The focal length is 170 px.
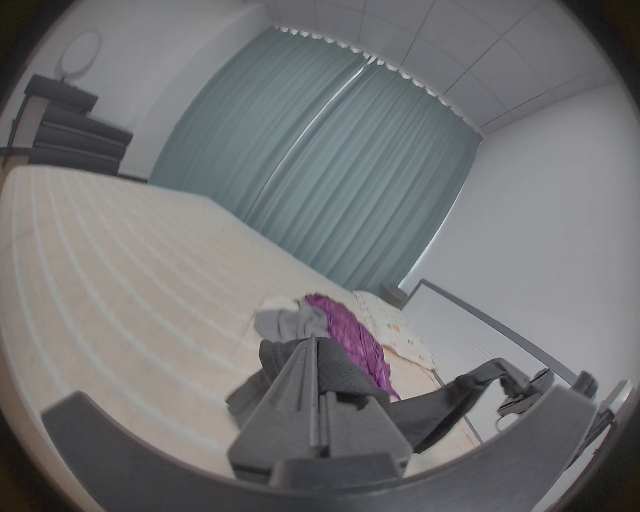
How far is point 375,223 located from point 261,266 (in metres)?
1.215

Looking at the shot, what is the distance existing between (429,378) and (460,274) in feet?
2.484

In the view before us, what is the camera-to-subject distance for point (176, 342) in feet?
0.785

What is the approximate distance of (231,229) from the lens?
1.000m

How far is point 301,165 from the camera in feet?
5.059

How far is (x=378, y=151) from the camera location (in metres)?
1.499

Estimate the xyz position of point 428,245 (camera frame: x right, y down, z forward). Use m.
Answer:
(1.138, -0.110, 1.626)

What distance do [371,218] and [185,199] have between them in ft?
5.040

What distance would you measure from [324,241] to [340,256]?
0.703 ft

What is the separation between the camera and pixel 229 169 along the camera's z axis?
1562 mm

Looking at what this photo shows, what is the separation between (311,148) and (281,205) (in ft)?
2.071

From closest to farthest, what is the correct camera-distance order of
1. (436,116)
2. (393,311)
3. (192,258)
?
(192,258), (393,311), (436,116)

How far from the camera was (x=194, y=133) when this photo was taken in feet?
4.863

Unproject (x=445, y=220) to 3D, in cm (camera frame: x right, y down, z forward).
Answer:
(133.0, -38.2, 156.1)

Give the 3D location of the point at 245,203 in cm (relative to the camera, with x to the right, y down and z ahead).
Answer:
(-73.9, -52.9, 161.3)

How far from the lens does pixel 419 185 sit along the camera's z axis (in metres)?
1.547

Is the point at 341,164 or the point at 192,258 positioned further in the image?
the point at 341,164

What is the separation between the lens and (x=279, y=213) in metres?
1.623

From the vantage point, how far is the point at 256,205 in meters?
1.615

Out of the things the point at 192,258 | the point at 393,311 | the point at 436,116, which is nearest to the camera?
the point at 192,258

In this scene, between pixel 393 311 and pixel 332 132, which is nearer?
pixel 393 311

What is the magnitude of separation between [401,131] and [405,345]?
6.310 ft

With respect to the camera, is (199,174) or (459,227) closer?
(459,227)
